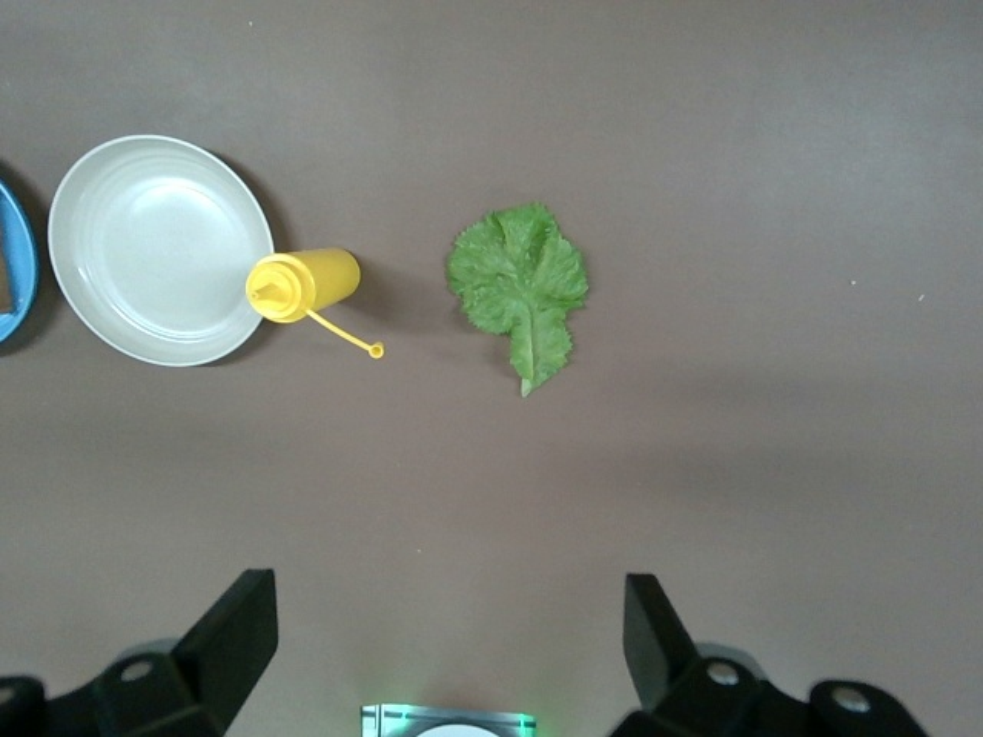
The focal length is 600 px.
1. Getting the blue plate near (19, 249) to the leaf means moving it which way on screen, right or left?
right
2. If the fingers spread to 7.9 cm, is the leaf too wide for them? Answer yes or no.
Yes.
